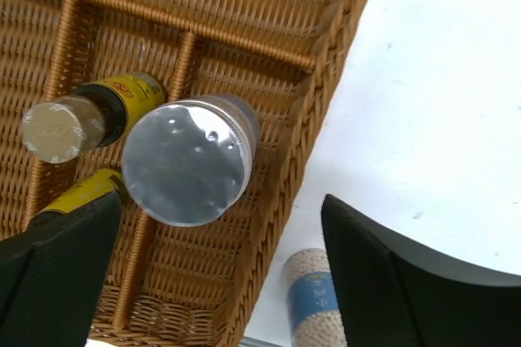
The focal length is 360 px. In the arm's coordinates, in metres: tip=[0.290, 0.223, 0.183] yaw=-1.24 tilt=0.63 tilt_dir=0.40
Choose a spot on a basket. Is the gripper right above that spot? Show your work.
Basket: at (248, 17)
Going straight down, the gripper lands at: (223, 189)
Error right in the picture ≈ 0.007 m
Error up in the picture ≈ 0.093 m
Picture right, in the arm's axes = (cos(yaw), sin(yaw)) = (cos(-1.24), sin(-1.24)) = (0.325, -0.946)
Picture up, in the arm's axes = (-sin(yaw), cos(yaw)) = (0.946, 0.325)
Move = error right · picture right + error up · picture up = 0.007 · (0.325, -0.946) + 0.093 · (0.946, 0.325) = (0.090, 0.024) m
Target = tip + move = (0.290, 0.223) + (0.090, 0.024) = (0.380, 0.247) m
Length of the move = √(0.090² + 0.024²) = 0.093 m
Lined up (within 0.02 m)? 0.093 ≥ 0.02, so no
